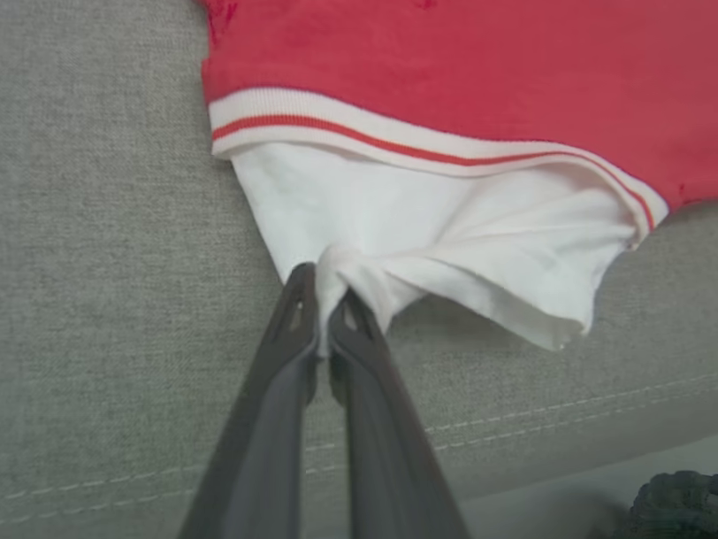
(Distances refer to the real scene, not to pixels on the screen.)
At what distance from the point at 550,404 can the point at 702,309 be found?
0.086 metres

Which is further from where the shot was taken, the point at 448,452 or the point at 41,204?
the point at 448,452

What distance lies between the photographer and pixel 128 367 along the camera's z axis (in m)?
0.115

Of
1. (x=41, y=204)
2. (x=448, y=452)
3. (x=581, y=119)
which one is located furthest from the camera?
(x=581, y=119)

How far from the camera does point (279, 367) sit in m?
0.074

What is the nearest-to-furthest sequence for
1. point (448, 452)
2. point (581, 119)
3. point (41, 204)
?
point (41, 204) → point (448, 452) → point (581, 119)

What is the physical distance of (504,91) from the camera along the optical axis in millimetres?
177

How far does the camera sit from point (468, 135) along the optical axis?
0.531 ft

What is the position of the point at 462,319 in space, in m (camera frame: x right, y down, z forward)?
(0.036, 0.017, 0.158)

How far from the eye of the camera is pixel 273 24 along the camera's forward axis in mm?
140

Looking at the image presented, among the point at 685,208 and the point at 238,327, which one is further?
the point at 685,208

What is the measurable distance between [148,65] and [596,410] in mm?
202

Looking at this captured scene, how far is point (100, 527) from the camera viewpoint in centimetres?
10.7

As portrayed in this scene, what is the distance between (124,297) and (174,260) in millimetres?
18

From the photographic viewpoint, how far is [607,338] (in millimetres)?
178

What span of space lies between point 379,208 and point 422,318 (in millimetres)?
41

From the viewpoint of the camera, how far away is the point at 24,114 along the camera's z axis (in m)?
0.117

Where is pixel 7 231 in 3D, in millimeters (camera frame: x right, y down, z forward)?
(-99, -10, 109)

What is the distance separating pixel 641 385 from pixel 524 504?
67mm

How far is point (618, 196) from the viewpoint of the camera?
5.99 inches

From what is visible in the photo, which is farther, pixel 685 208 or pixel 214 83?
pixel 685 208

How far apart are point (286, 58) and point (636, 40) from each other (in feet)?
0.595

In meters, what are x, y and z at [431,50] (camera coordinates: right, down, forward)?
(0.029, -0.087, 0.170)
